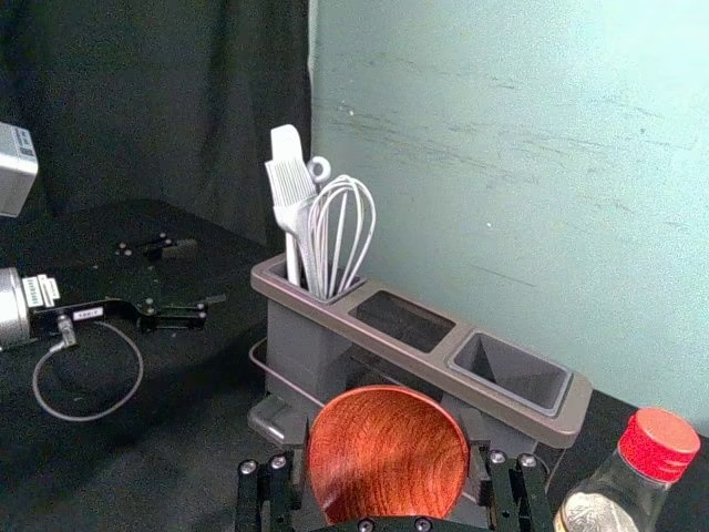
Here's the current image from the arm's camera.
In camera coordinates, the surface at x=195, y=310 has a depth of 38.7cm.
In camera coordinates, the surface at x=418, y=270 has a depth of 92.2cm.
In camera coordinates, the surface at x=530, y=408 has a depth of 23.2cm.
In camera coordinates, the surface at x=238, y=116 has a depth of 85.3cm.
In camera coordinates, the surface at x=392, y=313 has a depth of 30.6cm.
